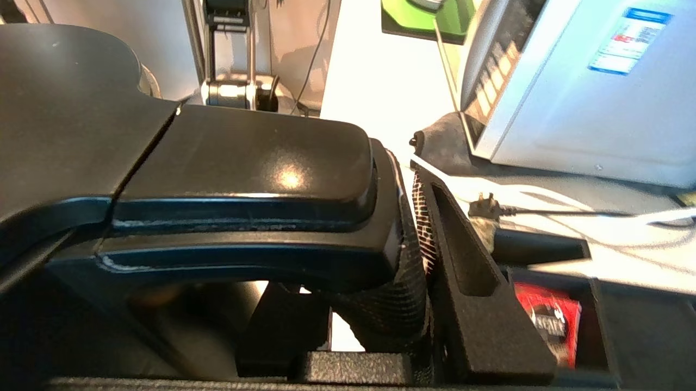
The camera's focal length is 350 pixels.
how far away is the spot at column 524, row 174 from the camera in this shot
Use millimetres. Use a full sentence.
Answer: Seen from the camera, the spot at column 524, row 174 lies at a depth of 509 mm.
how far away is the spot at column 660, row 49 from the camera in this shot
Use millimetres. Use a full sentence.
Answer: Seen from the camera, the spot at column 660, row 49 lies at a depth of 393 mm.
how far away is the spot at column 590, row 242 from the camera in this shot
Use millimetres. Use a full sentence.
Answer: Seen from the camera, the spot at column 590, row 242 lies at a depth of 443 mm.
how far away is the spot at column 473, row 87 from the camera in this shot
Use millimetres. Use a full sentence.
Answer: Seen from the camera, the spot at column 473, row 87 lies at a depth of 530 mm.
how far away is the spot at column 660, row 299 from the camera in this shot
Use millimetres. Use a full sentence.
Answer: Seen from the camera, the spot at column 660, row 299 lies at a depth of 381 mm.
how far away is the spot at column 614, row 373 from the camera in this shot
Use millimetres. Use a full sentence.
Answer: Seen from the camera, the spot at column 614, row 373 lies at a depth of 269 mm.
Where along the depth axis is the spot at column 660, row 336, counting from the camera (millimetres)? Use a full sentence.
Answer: Seen from the camera, the spot at column 660, row 336 lies at a depth of 353 mm.
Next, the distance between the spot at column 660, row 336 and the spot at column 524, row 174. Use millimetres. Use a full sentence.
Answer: The actual distance between the spot at column 660, row 336 and the spot at column 524, row 174 is close to 243 mm.
